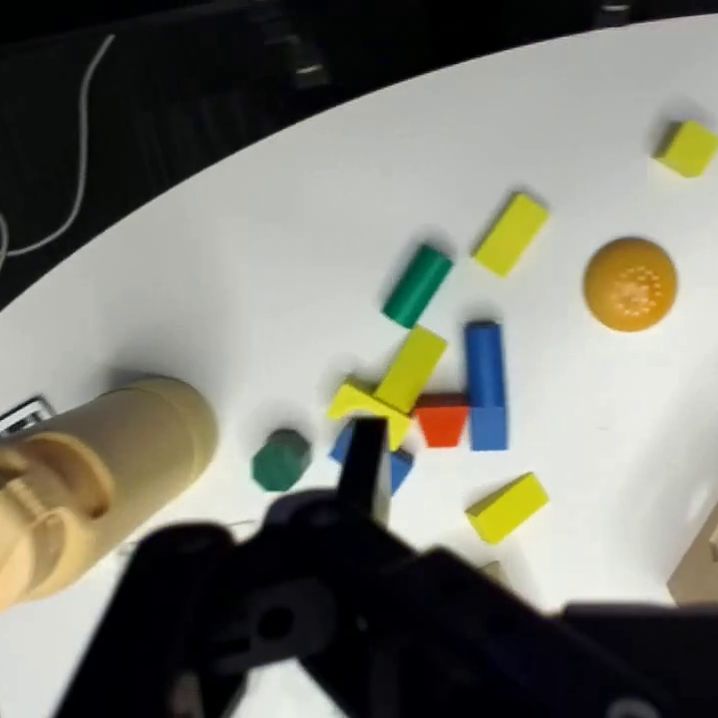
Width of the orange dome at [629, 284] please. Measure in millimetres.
69 millimetres.
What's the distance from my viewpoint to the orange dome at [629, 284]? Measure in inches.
21.4 inches.
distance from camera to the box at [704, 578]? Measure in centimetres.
55.3 centimetres.
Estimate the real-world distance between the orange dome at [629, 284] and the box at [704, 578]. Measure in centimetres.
22.9 centimetres.
